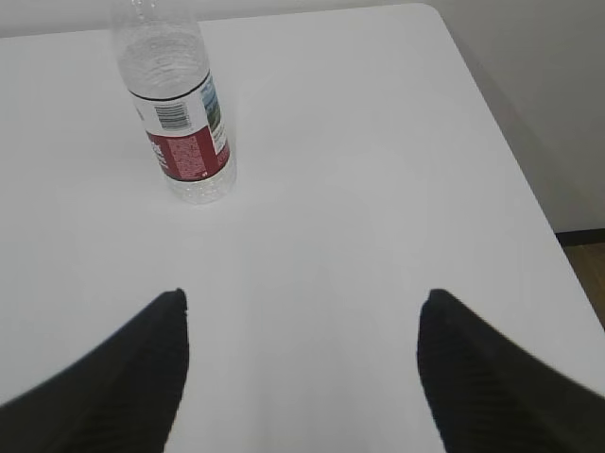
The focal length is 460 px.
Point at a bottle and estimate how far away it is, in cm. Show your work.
Position in the image: (158, 44)
Edges: (136, 107), (213, 87)
Size in pixels = √((213 − 136)² + (107 − 87)²) = 80 px
Actual size ≈ 5.8 cm
Depth = focal length × actual size ÷ size in pixels = 460 × 5.8 ÷ 80 = 33.4 cm
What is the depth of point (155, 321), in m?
0.097
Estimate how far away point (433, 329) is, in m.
0.106
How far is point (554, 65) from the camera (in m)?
0.735
